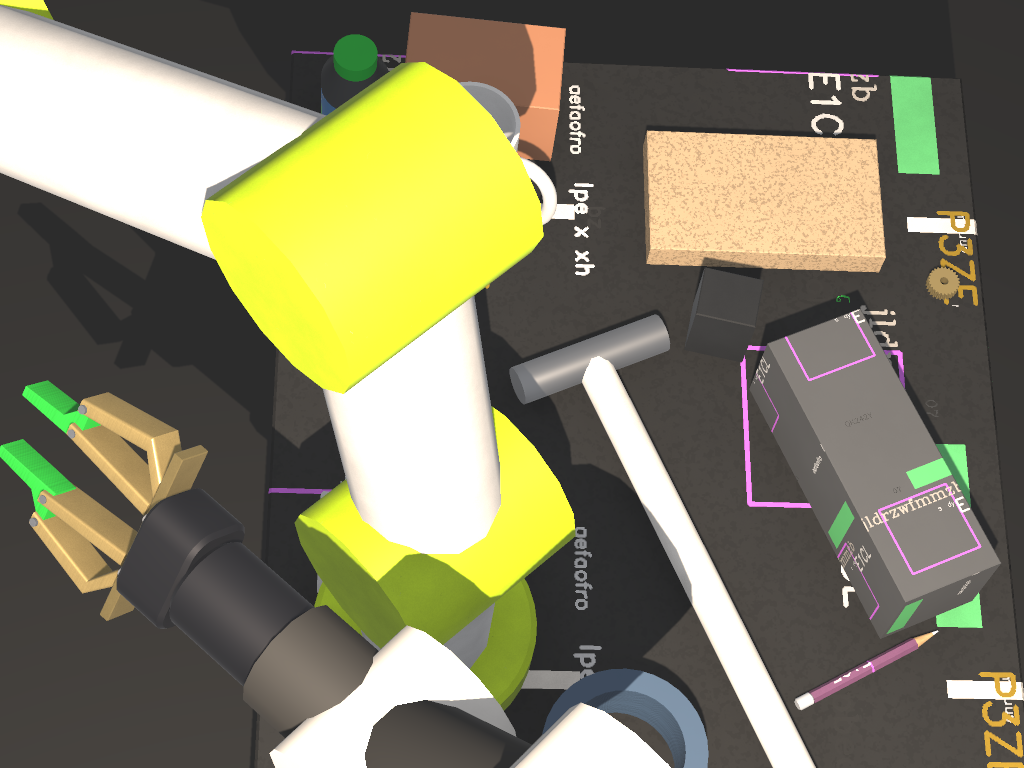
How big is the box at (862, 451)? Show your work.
Real span ≈ 20.8 cm
Endpoints: (799, 331), (946, 611)
Apparent span = sqrt((946 - 799)^2 + (611 - 331)^2) = 316 px
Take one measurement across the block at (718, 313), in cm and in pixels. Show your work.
Real span ≈ 4.4 cm
Endpoints: (692, 308), (755, 322)
Apparent span = sqrt((755 - 692)^2 + (322 - 308)^2) = 65 px
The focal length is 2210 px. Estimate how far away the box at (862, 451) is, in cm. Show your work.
Distance = focal length * real span / apparent span = 2210 * 20.8 / 316 = 145.5 cm
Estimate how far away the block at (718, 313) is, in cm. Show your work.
Distance = focal length * real span / apparent span = 2210 * 4.4 / 65 = 149.6 cm
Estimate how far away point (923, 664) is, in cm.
146.2
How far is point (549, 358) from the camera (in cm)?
151.1
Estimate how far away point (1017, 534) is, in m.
2.32
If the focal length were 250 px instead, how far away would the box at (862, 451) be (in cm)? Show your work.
Distance = focal length * real span / apparent span = 250 * 20.8 / 316 = 16.5 cm
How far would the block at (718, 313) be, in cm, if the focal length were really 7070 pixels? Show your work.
Distance = focal length * real span / apparent span = 7070 * 4.4 / 65 = 478.6 cm
